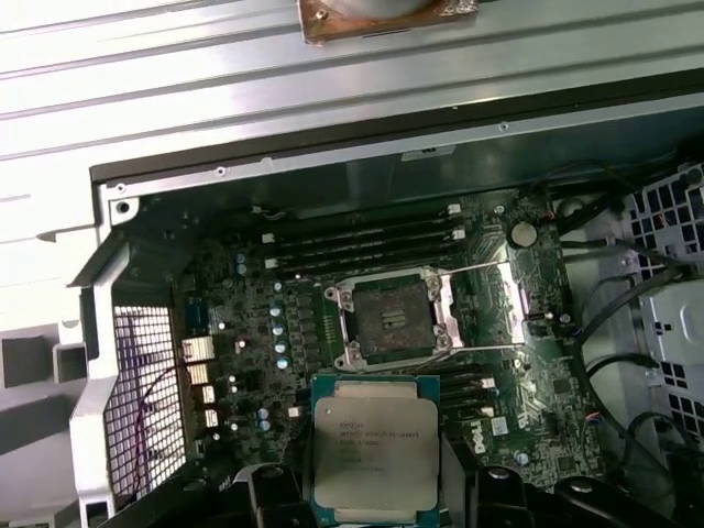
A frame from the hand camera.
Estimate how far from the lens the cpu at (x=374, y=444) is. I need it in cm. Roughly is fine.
15 centimetres

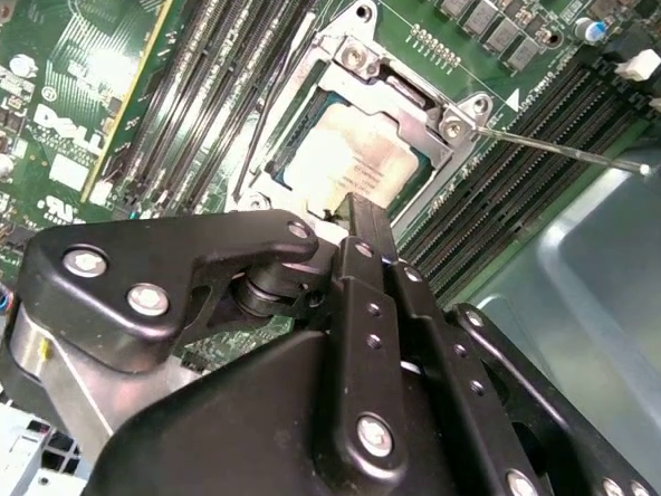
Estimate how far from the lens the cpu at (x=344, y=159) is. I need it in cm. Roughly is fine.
17 centimetres

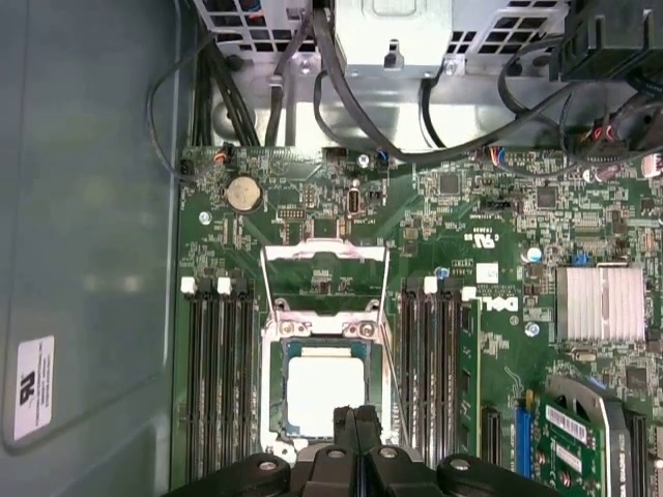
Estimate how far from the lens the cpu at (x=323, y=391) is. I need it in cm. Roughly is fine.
23 centimetres

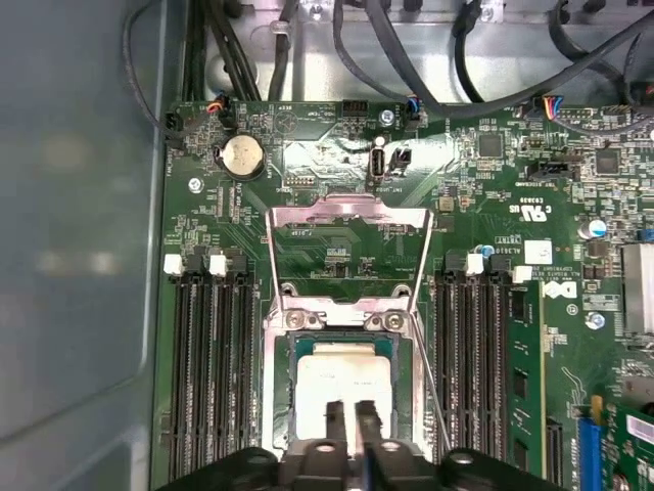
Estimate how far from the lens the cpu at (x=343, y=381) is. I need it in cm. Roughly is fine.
18 centimetres

